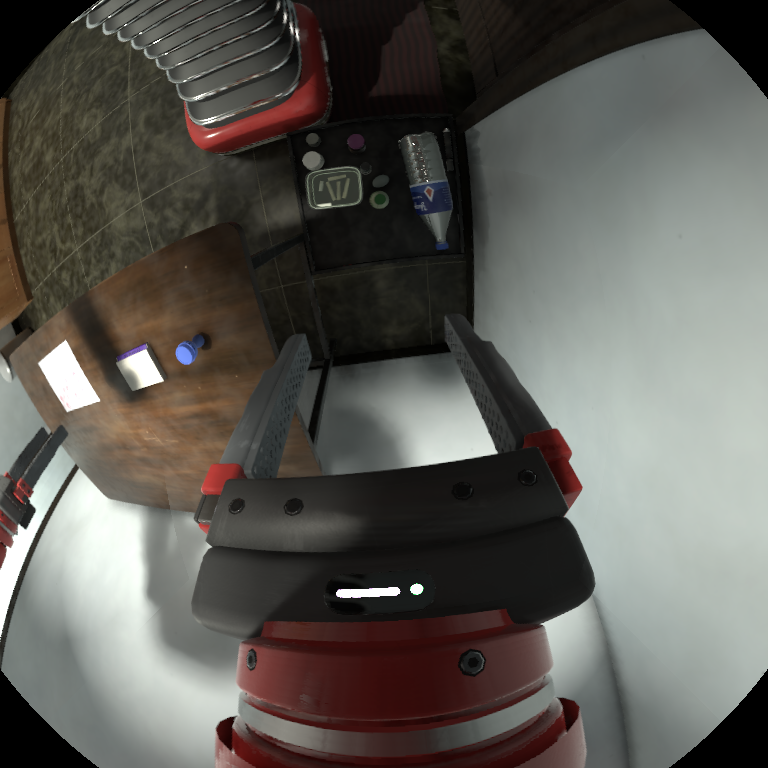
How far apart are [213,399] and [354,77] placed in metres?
1.09

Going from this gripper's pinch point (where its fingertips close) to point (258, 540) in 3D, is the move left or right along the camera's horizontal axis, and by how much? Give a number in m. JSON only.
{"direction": "left", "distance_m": 0.022}

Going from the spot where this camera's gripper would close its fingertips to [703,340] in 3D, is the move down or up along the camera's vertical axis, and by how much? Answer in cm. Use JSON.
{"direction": "up", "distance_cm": 1.9}

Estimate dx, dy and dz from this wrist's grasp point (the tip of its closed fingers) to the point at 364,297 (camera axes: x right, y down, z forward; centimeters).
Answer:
(-7.0, -30.5, 90.8)

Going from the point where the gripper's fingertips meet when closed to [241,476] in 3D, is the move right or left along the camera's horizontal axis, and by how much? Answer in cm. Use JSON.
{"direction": "left", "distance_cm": 4.0}

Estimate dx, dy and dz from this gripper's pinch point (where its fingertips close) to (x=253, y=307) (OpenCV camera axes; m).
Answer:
(-0.156, -0.066, 0.155)

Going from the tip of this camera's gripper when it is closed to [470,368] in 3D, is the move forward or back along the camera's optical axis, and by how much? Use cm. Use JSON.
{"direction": "back", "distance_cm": 4.6}

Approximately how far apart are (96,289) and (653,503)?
87.6cm

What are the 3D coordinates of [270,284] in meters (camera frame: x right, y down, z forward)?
(-0.441, -0.387, 1.017)

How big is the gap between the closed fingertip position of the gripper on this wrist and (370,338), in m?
1.02

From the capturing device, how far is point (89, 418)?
0.41 metres

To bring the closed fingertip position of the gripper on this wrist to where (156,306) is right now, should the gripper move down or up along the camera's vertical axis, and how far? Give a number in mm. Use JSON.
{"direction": "up", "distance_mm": 80}

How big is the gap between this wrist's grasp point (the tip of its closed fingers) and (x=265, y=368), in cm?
25.9

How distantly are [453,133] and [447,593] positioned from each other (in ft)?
3.04

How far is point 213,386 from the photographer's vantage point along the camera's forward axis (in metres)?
0.38

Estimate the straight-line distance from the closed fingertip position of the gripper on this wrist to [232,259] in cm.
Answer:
24.0

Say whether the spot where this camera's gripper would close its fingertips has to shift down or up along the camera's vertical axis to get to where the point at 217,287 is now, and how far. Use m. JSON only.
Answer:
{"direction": "up", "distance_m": 0.091}

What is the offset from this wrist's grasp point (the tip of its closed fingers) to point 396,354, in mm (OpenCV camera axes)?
(55, -92, 1001)

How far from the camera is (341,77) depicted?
0.57 metres

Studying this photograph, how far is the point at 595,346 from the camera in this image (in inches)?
15.13
